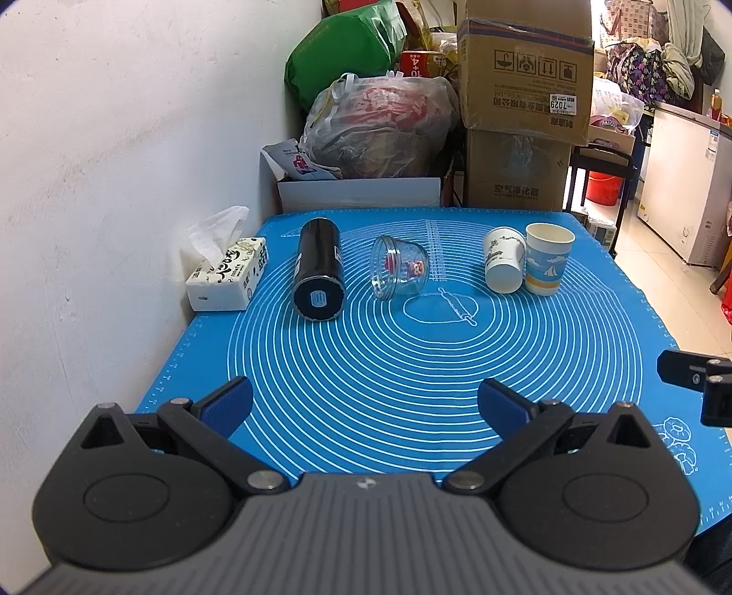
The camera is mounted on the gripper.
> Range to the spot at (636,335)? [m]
0.353 meters
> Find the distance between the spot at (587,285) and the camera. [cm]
45.2 centimeters
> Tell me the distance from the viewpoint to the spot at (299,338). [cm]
40.9 centimeters
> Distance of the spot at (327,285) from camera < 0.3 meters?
nope
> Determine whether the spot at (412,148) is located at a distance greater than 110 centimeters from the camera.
nope
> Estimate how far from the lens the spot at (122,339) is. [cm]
32.8 centimeters
